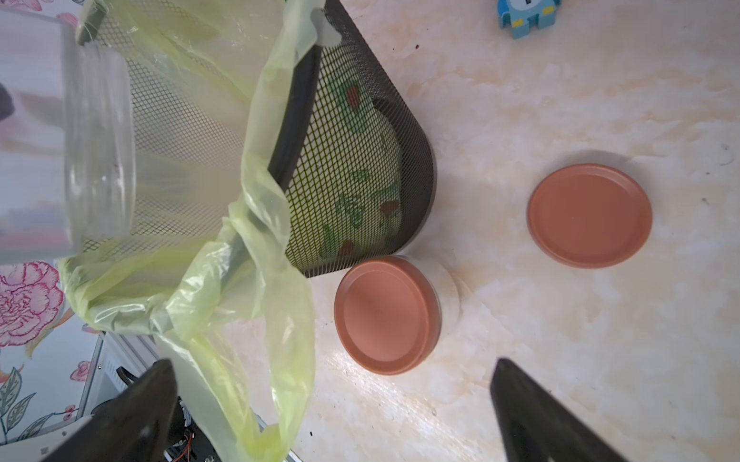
Q: camera to point (334, 393) distance pls
A: about 39.9 cm
Q: depth from camera for point (649, 235)
A: about 28.5 cm
Q: Does the camera see point (381, 445) from a shorter distance than point (646, 424)?
A: no
Q: What's the range from the camera to point (656, 429)?
A: about 28.2 cm
Q: What distance is point (328, 219) from the camera at?
A: about 17.9 cm
Q: What is the distance between the camera and point (695, 201)?
A: about 27.5 cm
Q: Could you work out the distance between point (334, 393) and point (695, 201)?
A: about 37.6 cm
Q: Distance from point (656, 429) to point (381, 445)?
A: about 23.5 cm
